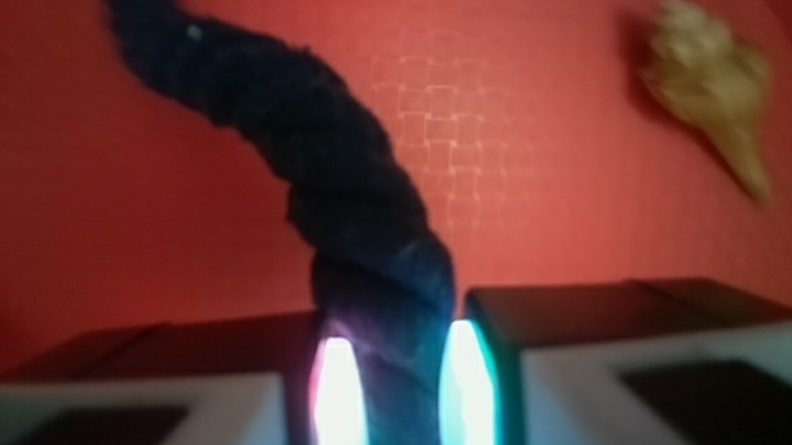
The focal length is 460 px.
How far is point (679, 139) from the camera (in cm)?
14.6
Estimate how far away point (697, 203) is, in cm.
15.0
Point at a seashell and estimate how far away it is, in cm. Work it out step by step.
Position in the image: (712, 84)
Edges: (690, 124), (762, 54)
Span in the image = √((762 − 690)² + (124 − 54)²) = 100 px
Actual span ≈ 2.7 cm
Distance = focal length × actual span / span in the image = 460 × 2.7 / 100 = 12.4 cm
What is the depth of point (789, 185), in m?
0.154
